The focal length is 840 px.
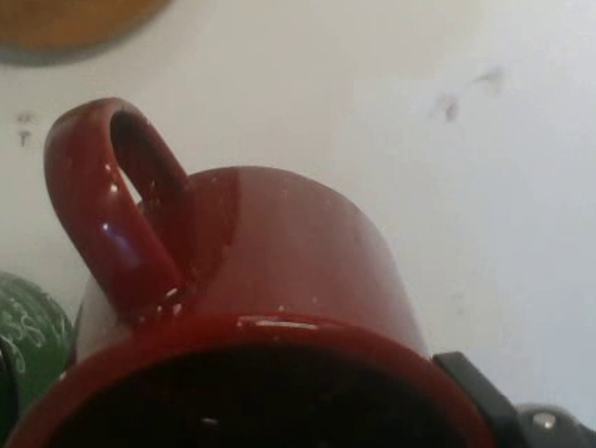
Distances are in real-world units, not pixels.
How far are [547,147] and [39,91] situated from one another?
215mm

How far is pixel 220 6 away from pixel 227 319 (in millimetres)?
261

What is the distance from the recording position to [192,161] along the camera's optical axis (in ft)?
1.19

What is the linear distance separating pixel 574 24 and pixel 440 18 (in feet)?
0.17

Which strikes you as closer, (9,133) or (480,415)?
(480,415)

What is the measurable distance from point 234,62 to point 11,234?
0.402 feet

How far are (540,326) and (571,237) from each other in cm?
3.8

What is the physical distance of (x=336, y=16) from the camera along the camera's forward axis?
13.98 inches

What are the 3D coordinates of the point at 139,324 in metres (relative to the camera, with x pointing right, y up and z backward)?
(-0.024, -0.015, -0.126)

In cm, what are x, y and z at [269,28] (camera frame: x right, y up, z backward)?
(-1.2, 8.2, -35.8)

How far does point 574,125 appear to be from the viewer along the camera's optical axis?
0.34 meters

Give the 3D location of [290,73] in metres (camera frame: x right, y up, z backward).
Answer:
(-0.003, 0.063, -0.357)

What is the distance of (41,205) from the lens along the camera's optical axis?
14.52 inches

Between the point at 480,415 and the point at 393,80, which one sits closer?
the point at 480,415

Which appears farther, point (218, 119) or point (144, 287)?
point (218, 119)

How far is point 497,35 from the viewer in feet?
1.14

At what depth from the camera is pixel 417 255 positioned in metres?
0.35

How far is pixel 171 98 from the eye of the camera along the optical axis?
0.36 meters

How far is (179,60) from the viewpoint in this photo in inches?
14.28

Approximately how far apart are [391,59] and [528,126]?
62 mm

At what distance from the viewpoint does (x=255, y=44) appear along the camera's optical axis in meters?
0.36
